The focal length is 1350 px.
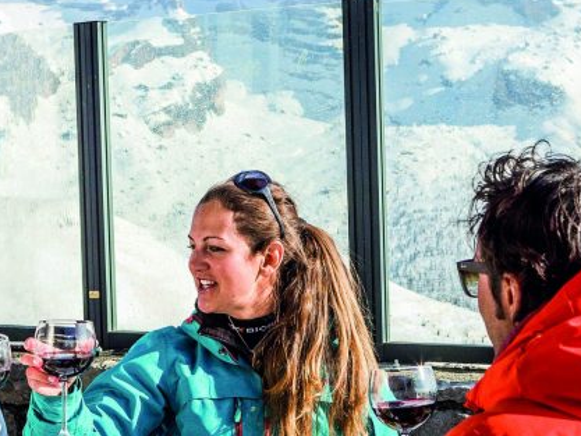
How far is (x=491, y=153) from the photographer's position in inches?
189

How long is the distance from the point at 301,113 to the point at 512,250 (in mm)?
3140

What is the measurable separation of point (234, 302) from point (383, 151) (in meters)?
1.64

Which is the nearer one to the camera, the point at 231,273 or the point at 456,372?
the point at 231,273

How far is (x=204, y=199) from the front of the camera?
3503 mm

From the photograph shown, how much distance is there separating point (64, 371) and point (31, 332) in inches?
115

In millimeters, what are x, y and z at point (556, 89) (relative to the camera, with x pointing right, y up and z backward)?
(915, 441, -4752)

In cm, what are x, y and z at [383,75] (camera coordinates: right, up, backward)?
(33, 51, -487)

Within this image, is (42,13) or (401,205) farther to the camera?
(42,13)

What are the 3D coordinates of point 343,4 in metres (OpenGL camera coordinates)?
(0.19, 0.76, -4.86)

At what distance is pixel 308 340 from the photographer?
11.0ft

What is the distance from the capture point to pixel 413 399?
97.9 inches

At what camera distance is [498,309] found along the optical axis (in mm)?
1907

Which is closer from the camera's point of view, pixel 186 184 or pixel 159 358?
pixel 159 358

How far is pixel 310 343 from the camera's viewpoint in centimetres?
334

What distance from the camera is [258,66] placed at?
5071 millimetres

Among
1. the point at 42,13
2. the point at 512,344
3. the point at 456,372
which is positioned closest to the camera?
the point at 512,344

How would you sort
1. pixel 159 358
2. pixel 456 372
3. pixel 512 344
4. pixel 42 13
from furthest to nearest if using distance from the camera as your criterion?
1. pixel 42 13
2. pixel 456 372
3. pixel 159 358
4. pixel 512 344

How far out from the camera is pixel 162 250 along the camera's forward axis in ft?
17.3

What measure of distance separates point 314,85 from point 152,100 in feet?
2.32

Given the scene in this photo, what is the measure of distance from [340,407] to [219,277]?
44cm

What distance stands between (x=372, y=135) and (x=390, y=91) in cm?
17

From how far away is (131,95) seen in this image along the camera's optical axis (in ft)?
17.5
